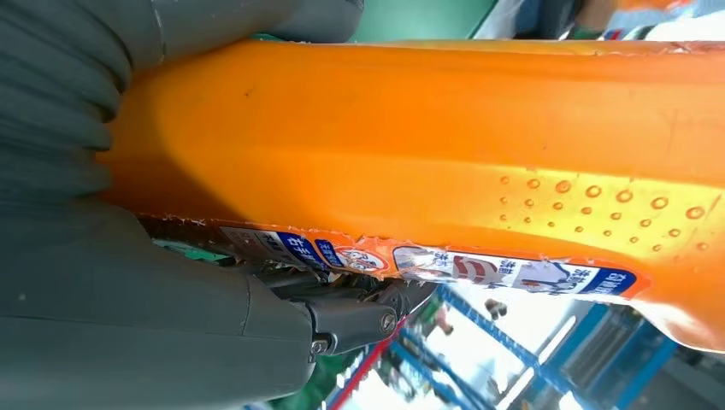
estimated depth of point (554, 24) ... 78.0 cm
